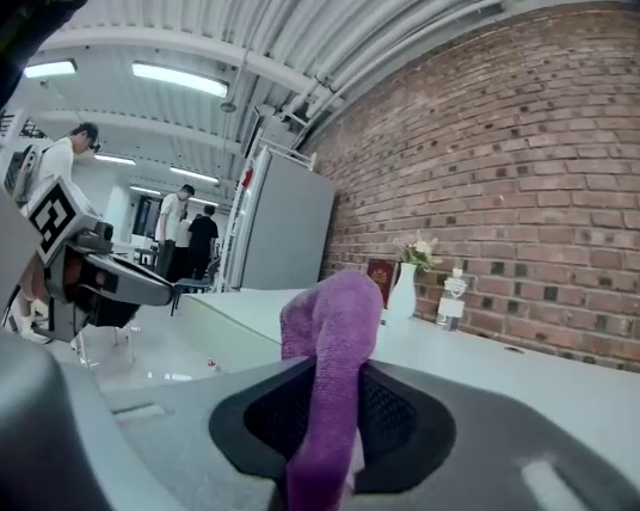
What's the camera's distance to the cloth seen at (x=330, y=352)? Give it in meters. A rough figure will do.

0.09

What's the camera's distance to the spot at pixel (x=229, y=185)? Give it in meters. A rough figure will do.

4.02

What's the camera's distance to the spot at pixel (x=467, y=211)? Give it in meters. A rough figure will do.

0.55

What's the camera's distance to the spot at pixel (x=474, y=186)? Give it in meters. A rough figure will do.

0.53

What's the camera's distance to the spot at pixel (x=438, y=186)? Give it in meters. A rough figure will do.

0.67

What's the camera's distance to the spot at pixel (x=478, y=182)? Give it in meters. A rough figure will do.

0.52

